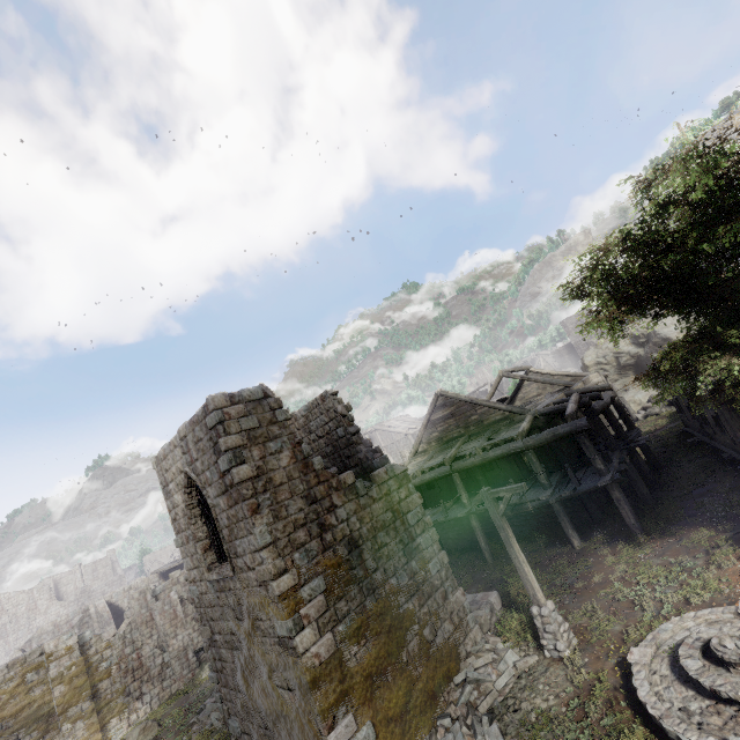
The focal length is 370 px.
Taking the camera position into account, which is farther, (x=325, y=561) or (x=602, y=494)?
(x=602, y=494)

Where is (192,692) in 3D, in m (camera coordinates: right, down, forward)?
(-9.84, 17.86, 20.52)

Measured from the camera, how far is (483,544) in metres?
18.4

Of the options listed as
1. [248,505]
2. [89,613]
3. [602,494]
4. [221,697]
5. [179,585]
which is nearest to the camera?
[248,505]

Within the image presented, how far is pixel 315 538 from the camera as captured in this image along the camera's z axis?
9984 millimetres

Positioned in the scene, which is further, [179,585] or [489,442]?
[179,585]

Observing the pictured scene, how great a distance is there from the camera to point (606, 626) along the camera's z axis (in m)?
10.7

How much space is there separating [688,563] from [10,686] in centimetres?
3067

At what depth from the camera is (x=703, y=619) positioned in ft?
29.0

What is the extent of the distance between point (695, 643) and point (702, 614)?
1370mm

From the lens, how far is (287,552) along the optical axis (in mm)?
9352

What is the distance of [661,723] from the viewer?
6914mm

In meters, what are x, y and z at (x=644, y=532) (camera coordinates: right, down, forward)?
(10.34, 6.12, 13.94)

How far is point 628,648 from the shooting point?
9.62 meters

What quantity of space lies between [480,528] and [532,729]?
10019 mm

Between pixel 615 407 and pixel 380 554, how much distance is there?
16.3m

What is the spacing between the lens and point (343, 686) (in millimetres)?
8805

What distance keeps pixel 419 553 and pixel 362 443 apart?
439 cm

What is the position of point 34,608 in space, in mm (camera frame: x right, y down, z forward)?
(-49958, 35512, 55031)

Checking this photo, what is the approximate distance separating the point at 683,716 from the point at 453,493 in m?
15.0

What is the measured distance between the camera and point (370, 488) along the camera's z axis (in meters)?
12.0

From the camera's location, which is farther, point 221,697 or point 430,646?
point 221,697

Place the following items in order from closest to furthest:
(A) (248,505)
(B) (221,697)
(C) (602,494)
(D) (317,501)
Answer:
(A) (248,505) < (D) (317,501) < (B) (221,697) < (C) (602,494)
